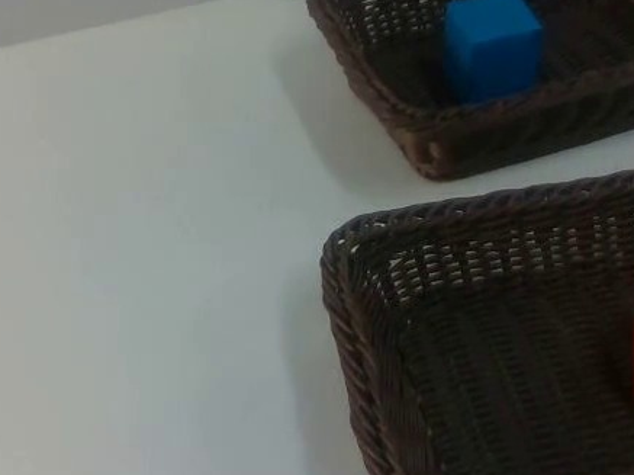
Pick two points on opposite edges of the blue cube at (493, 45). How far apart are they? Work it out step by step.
Actual span ≈ 6.7 cm
Endpoints: (444, 57), (541, 35)
Apparent span = sqrt((541 - 444)^2 + (57 - 35)^2) = 99 px
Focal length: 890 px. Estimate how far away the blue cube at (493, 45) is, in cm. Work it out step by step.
Distance = focal length * actual span / apparent span = 890 * 6.7 / 99 = 60.2 cm
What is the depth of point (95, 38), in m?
0.717
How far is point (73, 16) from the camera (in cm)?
71.2
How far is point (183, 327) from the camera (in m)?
0.517
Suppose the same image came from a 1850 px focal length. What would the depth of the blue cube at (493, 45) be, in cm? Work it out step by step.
Distance = focal length * actual span / apparent span = 1850 * 6.7 / 99 = 125.2 cm
